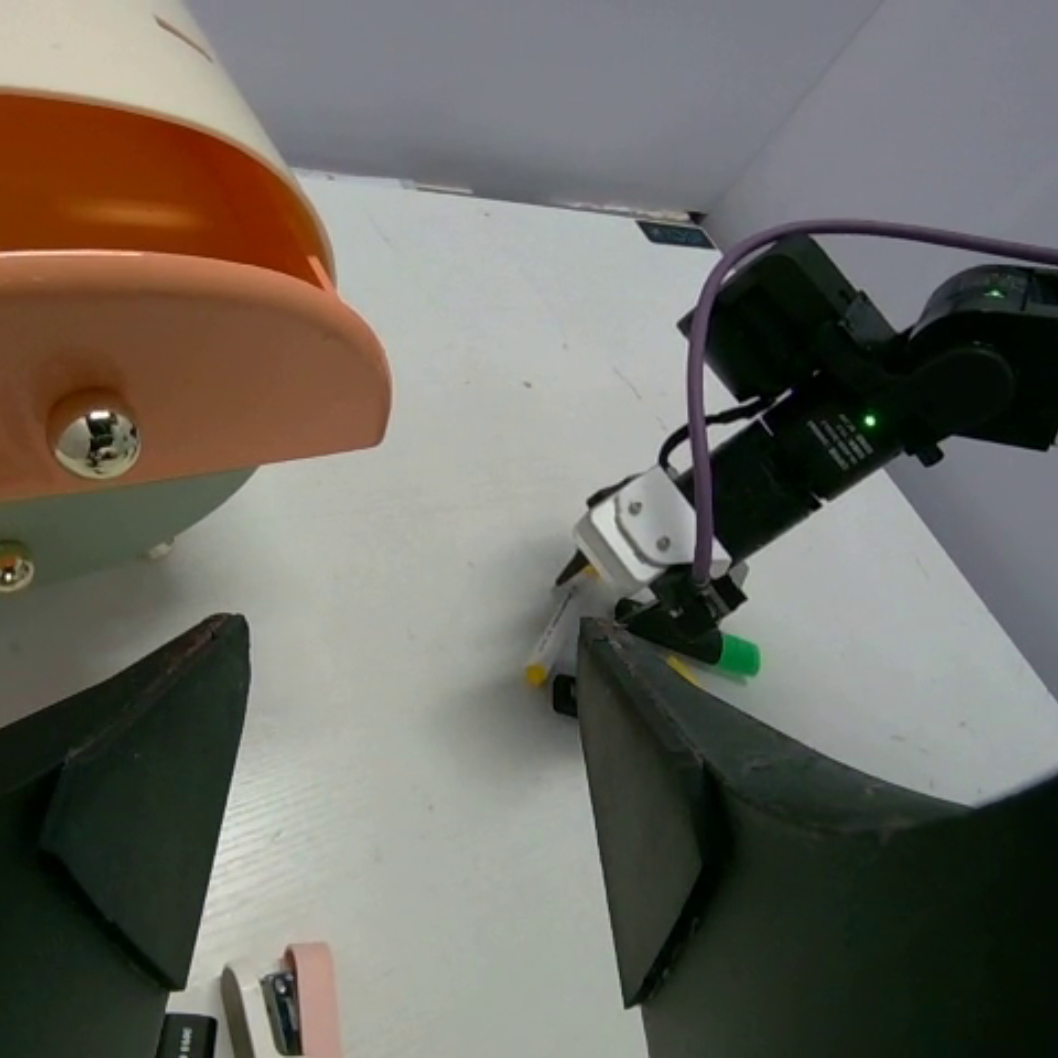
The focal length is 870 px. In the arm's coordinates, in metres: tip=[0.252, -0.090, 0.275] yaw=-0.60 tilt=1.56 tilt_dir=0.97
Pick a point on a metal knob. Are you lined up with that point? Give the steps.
Metal knob: pixel (100, 439)
Going straight down, the gripper lands at: (131, 962)
Error right in the picture: about -0.061 m
Error up in the picture: about 0.070 m
Picture right, in the arm's axes = (cos(yaw), sin(yaw)) = (cos(-0.60), sin(-0.60)) = (0.825, -0.565)
Picture up, in the arm's axes = (-sin(yaw), cos(yaw)) = (0.565, 0.825)
Move = error right * picture right + error up * picture up = -0.061 * (0.825, -0.565) + 0.070 * (0.565, 0.825) = (-0.011, 0.092) m
New position = tip + move = (0.252, -0.090) + (-0.011, 0.092) = (0.241, 0.002) m
Distance to move = sqrt((-0.011)^2 + 0.092^2) = 0.093 m
Lined up (within 0.02 m)? 0.093 >= 0.02, so no
